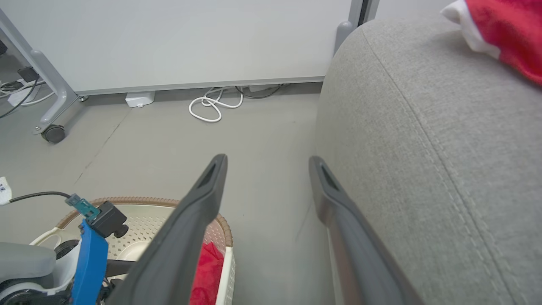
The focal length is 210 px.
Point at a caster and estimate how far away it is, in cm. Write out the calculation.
Location: (53, 133)
Edge pixels: (47, 140), (63, 126)
Size in pixels = √((63 - 47)² + (140 - 126)²) = 21 px
Actual size ≈ 6.5 cm
Distance from the camera = focal length × actual size / size in pixels = 210 × 6.5 / 21 = 65.0 cm
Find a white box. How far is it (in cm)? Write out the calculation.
Location: (140, 98)
Edge pixels: (126, 100), (154, 98)
Size in pixels = √((154 - 126)² + (100 - 98)²) = 28 px
Actual size ≈ 9.8 cm
Distance from the camera = focal length × actual size / size in pixels = 210 × 9.8 / 28 = 73.5 cm
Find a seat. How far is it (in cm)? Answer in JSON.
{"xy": [423, 127], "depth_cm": 14.9}
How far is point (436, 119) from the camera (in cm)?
14.6
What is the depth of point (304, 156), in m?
0.563
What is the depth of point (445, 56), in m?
0.179
